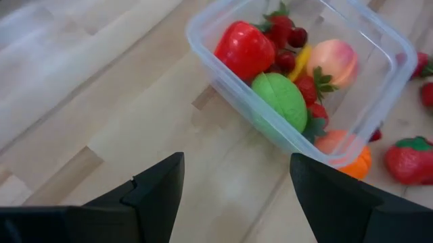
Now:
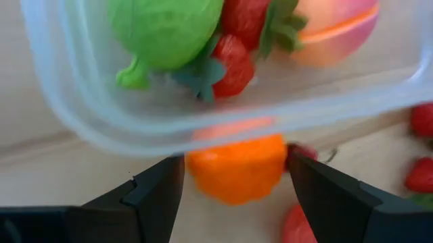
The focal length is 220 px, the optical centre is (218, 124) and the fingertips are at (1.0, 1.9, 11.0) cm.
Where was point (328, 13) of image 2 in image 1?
[338, 68]
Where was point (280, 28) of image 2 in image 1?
[320, 85]
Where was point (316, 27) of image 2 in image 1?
[337, 75]
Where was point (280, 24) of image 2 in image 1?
[320, 84]
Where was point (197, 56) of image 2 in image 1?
[307, 120]
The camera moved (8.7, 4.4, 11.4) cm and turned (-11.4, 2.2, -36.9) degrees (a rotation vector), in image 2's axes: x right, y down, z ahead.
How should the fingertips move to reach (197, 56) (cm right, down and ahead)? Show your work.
Match in image 1: (307, 120)
Lens distortion: small
Without the rotation = (307, 120) rotated by (11.4, -2.2, 36.9) degrees = (296, 130)
Parallax in x = 296 - 197 = 99 px
Pixels from centre = 296 - 218 = 78 px
Depth = (focal length * move right - pixels from centre * move ahead) / parallax = (220 * 8.7 - 78 * 11.4) / 99 = (1914 - 889.2) / 99 = 1024.8 / 99 = 10.4 cm
Right of the camera = (x - centre x) * depth / focal length = (197 - 218) * 10.4 / 220 = -1.0 cm
Down from the camera = (y - centre y) * depth / focal length = (56 - 124) * 10.4 / 220 = -3.2 cm
Offset = (right, down, depth) - fingertips = (-1.0, -3.2, 10.4) - (1.0, 1.9, 11.0) = (-2.0, -5.1, -0.6) cm
Is that point where the fingertips would close? no
